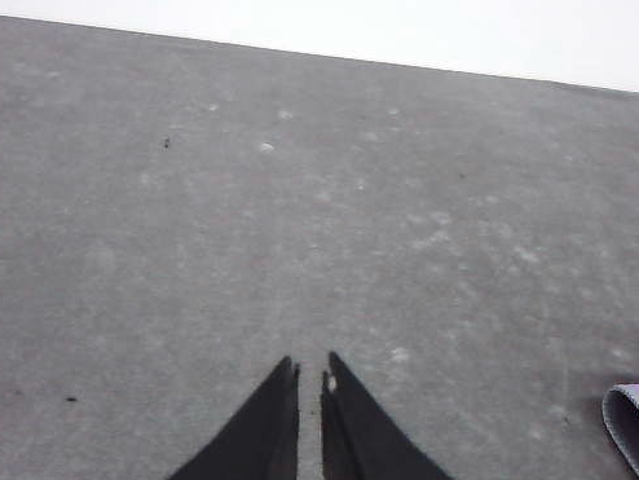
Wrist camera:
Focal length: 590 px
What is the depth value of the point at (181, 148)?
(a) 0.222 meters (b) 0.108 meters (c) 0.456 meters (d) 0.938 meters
(c)
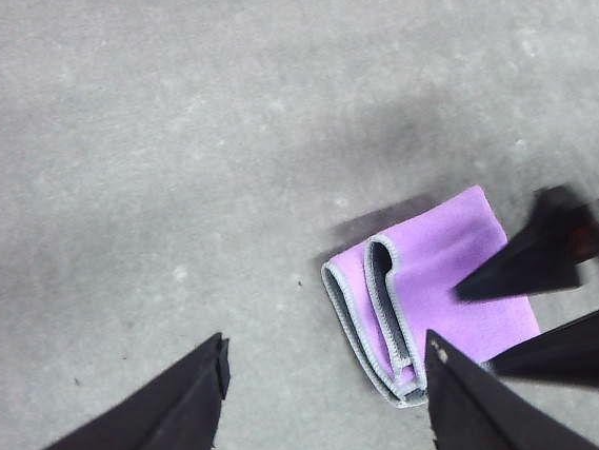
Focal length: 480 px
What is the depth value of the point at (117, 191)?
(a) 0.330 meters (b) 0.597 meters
(a)
